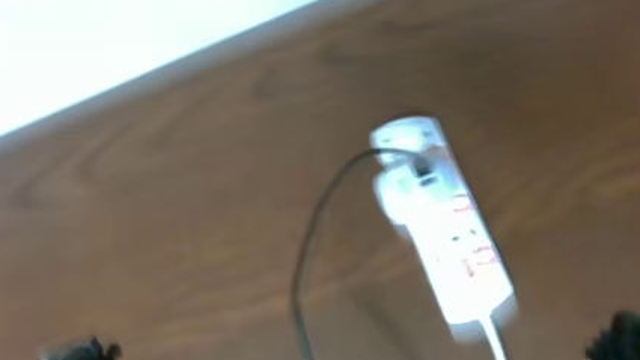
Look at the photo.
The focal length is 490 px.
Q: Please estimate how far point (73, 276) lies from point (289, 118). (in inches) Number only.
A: 12.1
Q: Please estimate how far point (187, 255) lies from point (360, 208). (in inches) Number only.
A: 7.8
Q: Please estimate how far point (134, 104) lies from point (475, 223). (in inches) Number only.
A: 17.4
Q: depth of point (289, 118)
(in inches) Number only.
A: 22.4
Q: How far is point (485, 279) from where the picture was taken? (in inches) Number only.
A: 17.0
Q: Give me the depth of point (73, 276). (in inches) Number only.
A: 22.4
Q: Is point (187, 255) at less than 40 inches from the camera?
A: Yes
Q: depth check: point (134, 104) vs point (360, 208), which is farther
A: point (134, 104)
